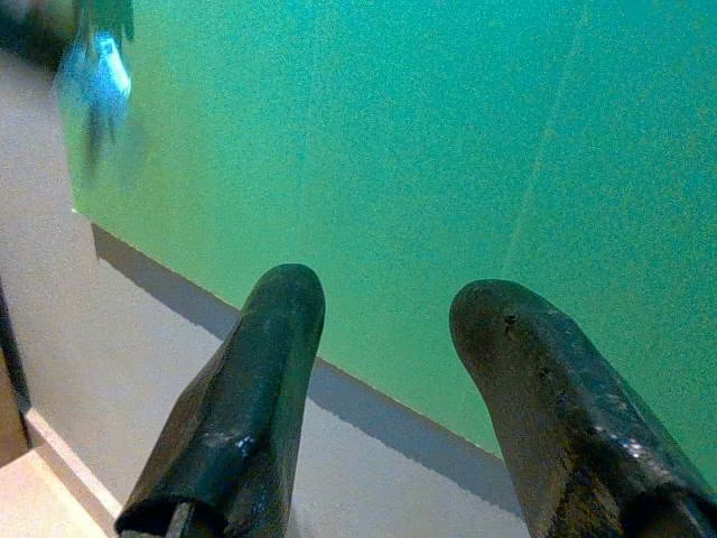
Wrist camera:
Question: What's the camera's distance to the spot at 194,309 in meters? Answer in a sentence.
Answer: Its depth is about 0.371 meters.

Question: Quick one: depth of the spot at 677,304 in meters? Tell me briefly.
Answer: Close to 0.155 meters.

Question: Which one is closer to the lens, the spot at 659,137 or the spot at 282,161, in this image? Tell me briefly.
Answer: Looks like the spot at 659,137.

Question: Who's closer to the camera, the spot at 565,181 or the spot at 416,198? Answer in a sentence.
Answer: That's the spot at 565,181.

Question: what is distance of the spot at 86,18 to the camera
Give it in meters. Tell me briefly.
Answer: 0.323 meters, roughly.

